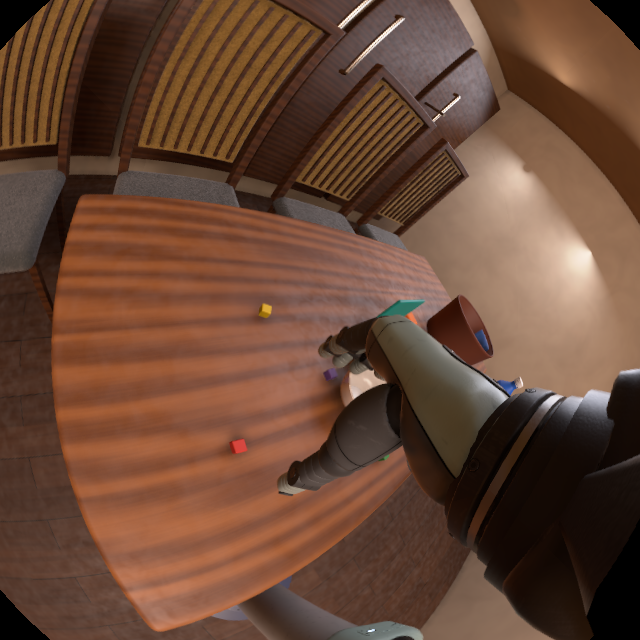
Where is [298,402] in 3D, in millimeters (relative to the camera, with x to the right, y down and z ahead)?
(-36, 137, 403)

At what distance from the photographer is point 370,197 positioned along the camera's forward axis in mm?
2349

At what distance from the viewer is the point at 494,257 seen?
6.453 ft

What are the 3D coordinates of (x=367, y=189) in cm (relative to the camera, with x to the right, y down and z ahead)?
(29.4, -80.7, 139.9)

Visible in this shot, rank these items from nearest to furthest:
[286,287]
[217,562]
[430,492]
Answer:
[430,492]
[217,562]
[286,287]

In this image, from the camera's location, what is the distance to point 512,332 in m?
1.896

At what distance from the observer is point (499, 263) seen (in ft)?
6.357

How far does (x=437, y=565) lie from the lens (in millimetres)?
1077

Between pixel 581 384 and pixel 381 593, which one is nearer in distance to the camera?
pixel 381 593

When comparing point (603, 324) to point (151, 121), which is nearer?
point (151, 121)

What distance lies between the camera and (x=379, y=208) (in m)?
1.619

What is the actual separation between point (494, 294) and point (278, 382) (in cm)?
239.4

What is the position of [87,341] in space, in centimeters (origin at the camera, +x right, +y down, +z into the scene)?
(-31.4, 2.9, 23.7)

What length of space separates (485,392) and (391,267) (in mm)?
927

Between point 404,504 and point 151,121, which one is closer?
point 151,121

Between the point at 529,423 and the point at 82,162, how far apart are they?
7.062 feet

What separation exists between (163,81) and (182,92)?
0.293 feet

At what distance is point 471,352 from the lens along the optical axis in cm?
71.8

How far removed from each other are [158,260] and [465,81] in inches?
99.97

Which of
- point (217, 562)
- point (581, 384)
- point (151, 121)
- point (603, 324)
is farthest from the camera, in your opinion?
point (581, 384)

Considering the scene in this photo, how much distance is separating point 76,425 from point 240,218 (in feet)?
1.750

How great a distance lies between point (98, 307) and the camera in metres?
0.266

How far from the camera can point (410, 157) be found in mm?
1957
